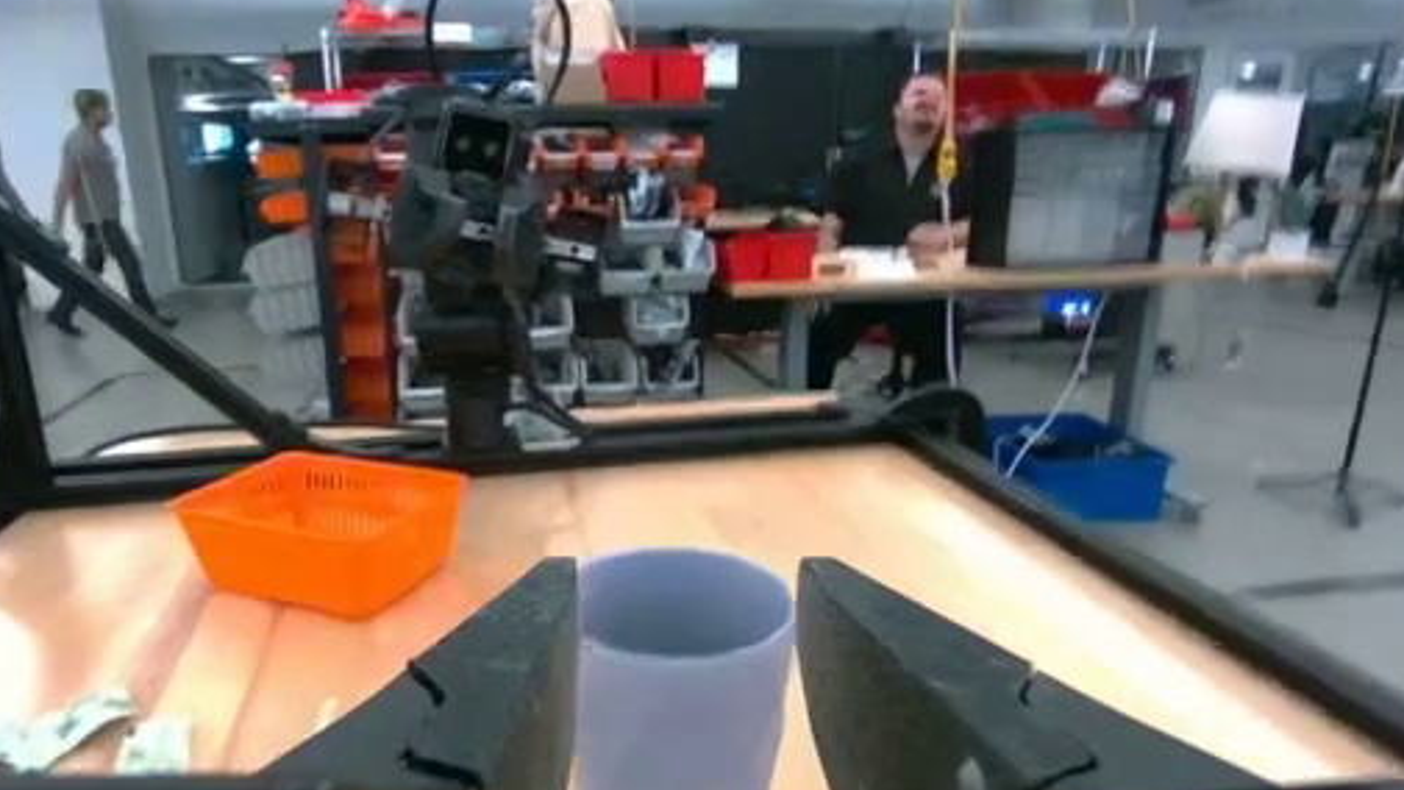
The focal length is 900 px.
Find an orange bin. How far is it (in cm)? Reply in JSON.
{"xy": [304, 504], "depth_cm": 62.0}
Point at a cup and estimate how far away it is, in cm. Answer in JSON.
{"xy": [688, 624], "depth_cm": 36.1}
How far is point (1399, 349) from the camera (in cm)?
450.9
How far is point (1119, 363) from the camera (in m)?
2.867
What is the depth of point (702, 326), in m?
2.409
